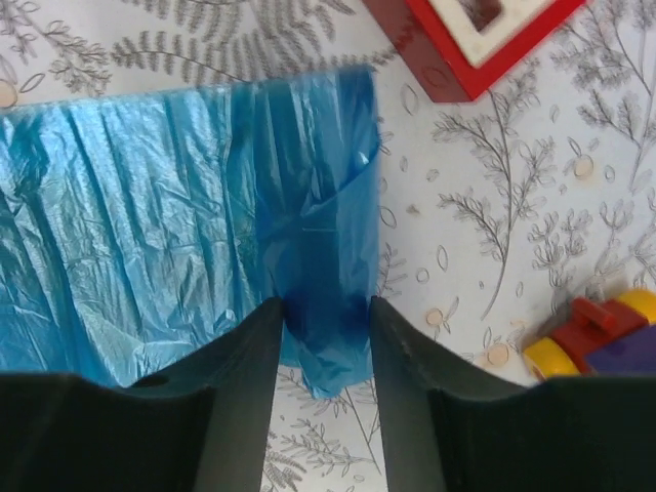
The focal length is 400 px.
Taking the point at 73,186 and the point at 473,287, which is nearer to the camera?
the point at 73,186

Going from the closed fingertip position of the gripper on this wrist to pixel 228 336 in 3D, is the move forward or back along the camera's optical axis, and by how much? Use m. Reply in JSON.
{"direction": "back", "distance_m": 0.048}

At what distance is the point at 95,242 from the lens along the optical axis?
0.150m

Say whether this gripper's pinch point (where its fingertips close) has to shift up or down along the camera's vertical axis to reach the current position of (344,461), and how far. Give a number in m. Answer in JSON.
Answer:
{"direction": "down", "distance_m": 0.089}

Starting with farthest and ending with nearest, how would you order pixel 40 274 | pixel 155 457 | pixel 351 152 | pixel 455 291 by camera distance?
pixel 455 291
pixel 40 274
pixel 351 152
pixel 155 457

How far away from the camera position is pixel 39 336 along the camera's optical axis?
158 millimetres

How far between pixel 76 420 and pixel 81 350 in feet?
0.509

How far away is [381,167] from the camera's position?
15.7 cm

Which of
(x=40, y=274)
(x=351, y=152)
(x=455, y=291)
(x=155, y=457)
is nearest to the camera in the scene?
(x=155, y=457)

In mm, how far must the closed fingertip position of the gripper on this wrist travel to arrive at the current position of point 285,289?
17

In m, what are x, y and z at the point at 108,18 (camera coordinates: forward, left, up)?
(0.127, 0.070, 0.074)

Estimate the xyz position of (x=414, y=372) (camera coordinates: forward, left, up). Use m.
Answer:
(0.079, -0.017, -0.024)

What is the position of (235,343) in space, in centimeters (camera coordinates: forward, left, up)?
(9.6, 2.2, -2.2)

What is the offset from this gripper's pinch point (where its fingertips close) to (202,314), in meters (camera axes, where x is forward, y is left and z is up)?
(0.017, 0.051, -0.007)

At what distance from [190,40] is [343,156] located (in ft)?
0.213

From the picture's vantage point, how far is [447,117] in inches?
6.04

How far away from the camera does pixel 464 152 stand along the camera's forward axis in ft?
0.522

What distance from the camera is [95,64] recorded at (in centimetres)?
13.1

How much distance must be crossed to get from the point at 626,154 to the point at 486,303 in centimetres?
8.7

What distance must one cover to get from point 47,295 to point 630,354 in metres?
0.229

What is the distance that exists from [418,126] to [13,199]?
149mm

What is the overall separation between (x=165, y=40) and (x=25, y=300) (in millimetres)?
111

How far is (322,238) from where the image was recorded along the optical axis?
13.2 centimetres

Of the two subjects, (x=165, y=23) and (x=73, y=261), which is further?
(x=73, y=261)

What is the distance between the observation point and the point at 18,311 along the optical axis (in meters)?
0.154

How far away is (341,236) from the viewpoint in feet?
0.435

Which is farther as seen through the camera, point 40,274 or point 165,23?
point 40,274
